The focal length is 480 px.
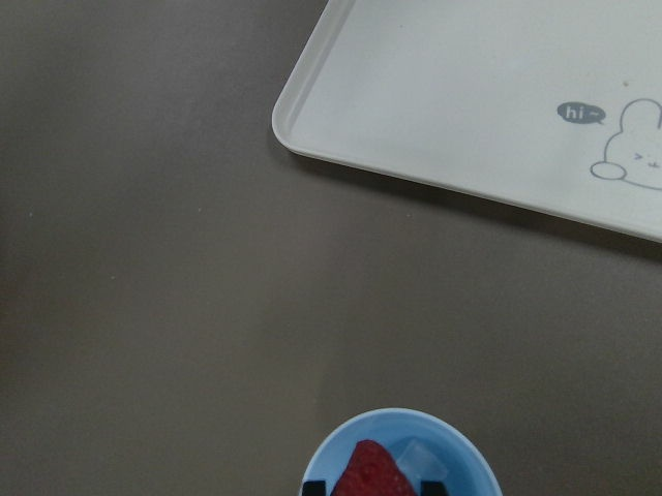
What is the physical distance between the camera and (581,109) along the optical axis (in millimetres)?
306

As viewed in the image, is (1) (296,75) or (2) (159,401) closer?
(2) (159,401)

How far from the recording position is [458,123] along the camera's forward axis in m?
0.325

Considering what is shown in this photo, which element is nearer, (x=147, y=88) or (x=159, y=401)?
(x=159, y=401)

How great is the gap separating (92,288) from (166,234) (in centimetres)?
6.7

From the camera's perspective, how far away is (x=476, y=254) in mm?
289

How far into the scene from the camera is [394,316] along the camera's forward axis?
0.287 metres

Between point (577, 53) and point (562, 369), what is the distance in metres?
0.212

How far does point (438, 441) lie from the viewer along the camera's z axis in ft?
0.631

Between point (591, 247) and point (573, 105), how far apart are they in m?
0.098

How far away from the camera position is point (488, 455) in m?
0.248

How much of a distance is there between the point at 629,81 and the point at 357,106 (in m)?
0.178

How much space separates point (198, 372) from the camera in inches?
12.03

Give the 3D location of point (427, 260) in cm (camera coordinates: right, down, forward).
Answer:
(5.9, 0.9, 29.5)

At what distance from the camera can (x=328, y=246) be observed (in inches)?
12.44

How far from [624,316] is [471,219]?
9.8cm

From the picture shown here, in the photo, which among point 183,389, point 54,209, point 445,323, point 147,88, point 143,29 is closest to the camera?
point 445,323

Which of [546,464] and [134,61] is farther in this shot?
[134,61]

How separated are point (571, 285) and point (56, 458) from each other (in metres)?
0.335

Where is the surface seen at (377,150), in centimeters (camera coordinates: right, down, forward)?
(3.1, -6.7, 33.3)

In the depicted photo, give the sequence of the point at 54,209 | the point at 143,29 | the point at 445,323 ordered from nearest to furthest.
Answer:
the point at 445,323, the point at 54,209, the point at 143,29

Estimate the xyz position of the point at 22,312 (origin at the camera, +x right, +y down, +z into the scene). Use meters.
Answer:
(-0.233, 0.050, 0.358)

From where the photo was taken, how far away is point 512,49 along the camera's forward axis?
33.7 cm
